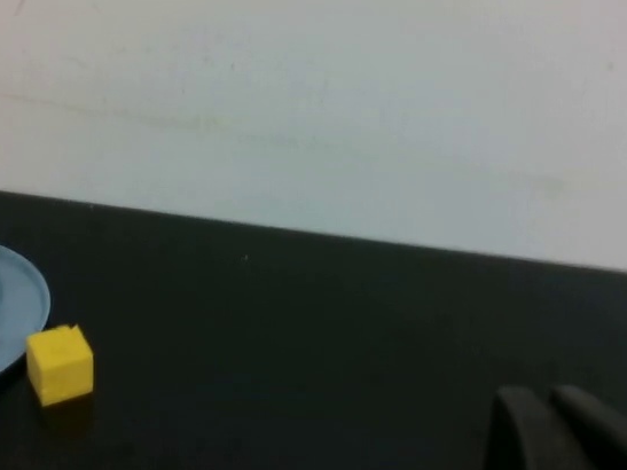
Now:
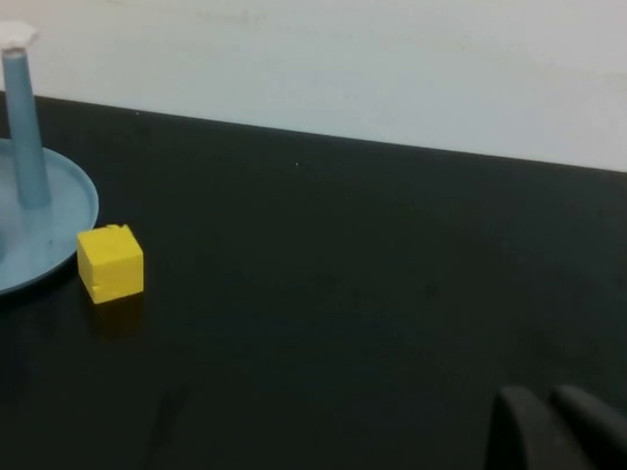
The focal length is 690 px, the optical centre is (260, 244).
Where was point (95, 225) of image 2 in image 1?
[46, 325]
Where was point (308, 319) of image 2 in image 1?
[254, 416]
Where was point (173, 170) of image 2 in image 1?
[126, 264]
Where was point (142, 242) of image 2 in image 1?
[93, 343]
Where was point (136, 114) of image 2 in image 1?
[91, 207]
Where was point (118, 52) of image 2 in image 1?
[74, 149]
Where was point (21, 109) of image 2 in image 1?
out of view
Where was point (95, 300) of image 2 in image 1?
[44, 403]
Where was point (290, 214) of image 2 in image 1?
[238, 308]
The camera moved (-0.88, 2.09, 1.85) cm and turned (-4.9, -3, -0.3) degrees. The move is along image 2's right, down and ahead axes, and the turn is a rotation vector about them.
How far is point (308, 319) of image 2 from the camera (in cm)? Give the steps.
Same point in image 1: (254, 416)
Lens distortion: small
Corrected for the turn = (254, 416) rotated by (4.9, 3, 0.3) degrees = (289, 355)
Shift in y = 355 − 319 = 36 px
Pixels from centre = 355 − 244 = 111 px
Depth = (focal length × move down − pixels from centre × move ahead) / shift = (690 × 2.09 − 111 × 1.85) / 36 = (1442.1 − 205.35) / 36 = 1236.75 / 36 = 34.4 cm
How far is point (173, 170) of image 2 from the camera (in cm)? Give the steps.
Same point in image 1: (126, 264)
Lens distortion: small
Corrected for the turn = (126, 264) rotated by (4.9, 3, 0.3) degrees = (163, 204)
Shift in y = 204 − 170 = 34 px
Pixels from centre = 204 − 244 = -40 px
Depth = (focal length × move down − pixels from centre × move ahead) / shift = (690 × 2.09 − (-40) × 1.85) / 34 = (1442.1 − (-74)) / 34 = 1516.1 / 34 = 44.6 cm
